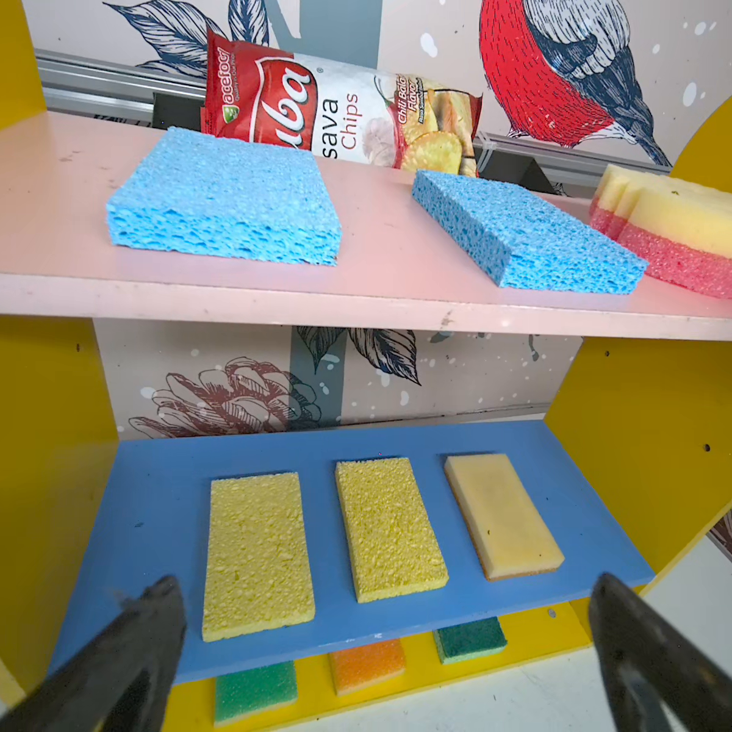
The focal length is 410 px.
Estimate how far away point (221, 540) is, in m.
0.325
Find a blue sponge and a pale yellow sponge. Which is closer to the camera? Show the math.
Blue sponge: at (218, 196), depth ≈ 15.3 cm
Pale yellow sponge: at (258, 585), depth ≈ 30.4 cm
Comparison: 15.3 < 30.4
Closer to the camera: blue sponge
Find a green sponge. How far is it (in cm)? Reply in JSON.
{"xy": [258, 690], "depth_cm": 36.0}
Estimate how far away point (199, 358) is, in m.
0.569
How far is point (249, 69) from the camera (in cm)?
34.2
